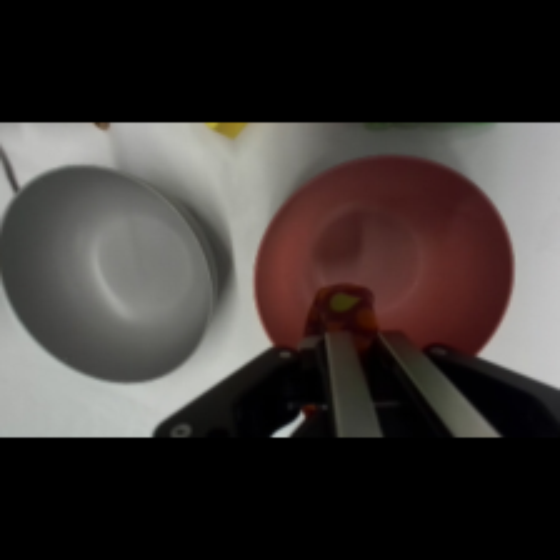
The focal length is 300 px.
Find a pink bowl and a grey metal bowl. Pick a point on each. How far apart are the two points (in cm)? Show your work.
Pink bowl: at (433, 253), depth ≈ 24.2 cm
Grey metal bowl: at (118, 281), depth ≈ 29.2 cm
Gap in the image plane ≈ 28.0 cm
Depth gap = 29.2 - 24.2 = 5.0 cm
Straight-line distance = √(gap in the image plane² + depth gap²) = √(28.0² + 5.0²) = 28.4 cm
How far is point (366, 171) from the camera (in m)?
0.20
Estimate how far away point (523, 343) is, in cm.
26.3
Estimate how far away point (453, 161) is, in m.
0.23
